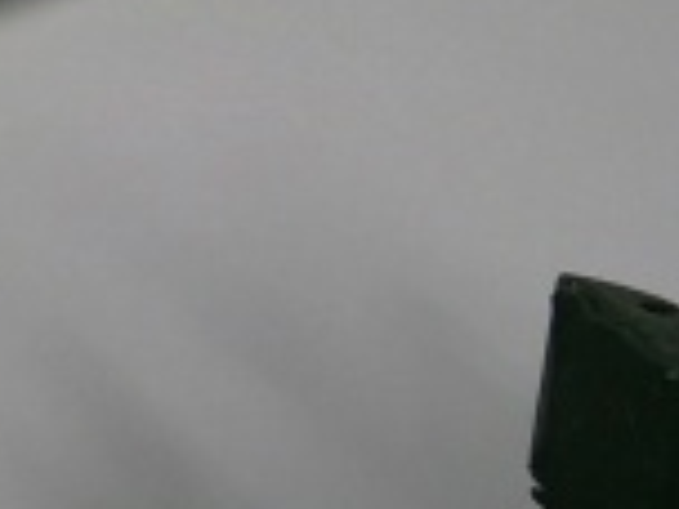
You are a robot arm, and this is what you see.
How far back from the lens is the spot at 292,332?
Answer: 6.5 inches
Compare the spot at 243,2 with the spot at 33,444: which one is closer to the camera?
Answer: The spot at 33,444
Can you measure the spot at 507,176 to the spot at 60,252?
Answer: 3.3 inches
